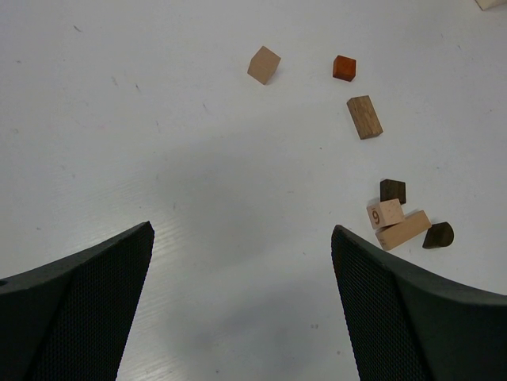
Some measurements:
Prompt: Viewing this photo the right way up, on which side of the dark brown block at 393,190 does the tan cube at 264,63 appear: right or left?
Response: Left

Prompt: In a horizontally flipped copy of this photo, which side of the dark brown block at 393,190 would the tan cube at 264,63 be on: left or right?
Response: Right

